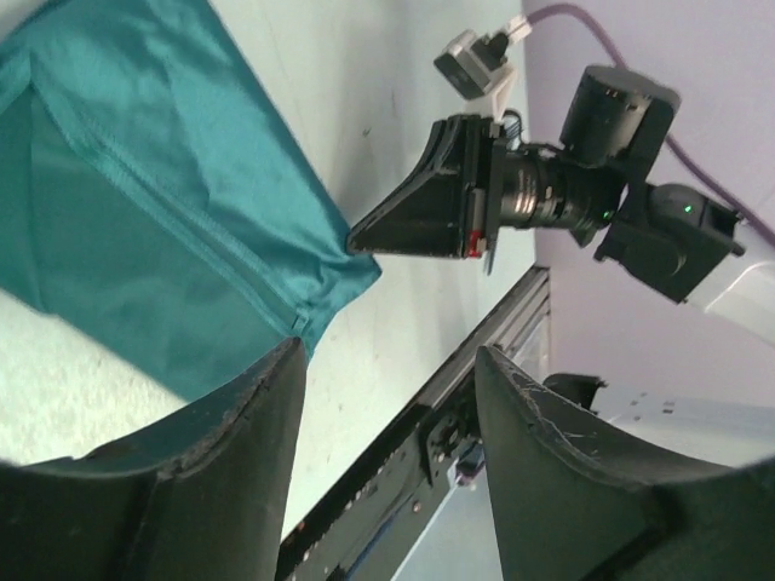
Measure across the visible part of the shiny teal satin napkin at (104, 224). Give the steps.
Actual size ≈ 16.5 cm
Edges: (4, 289), (278, 114)
Size in the image = √((278 − 4)² + (289 − 114)²) = 325 px
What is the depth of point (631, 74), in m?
0.35
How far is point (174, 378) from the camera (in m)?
0.28
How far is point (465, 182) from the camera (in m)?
0.35
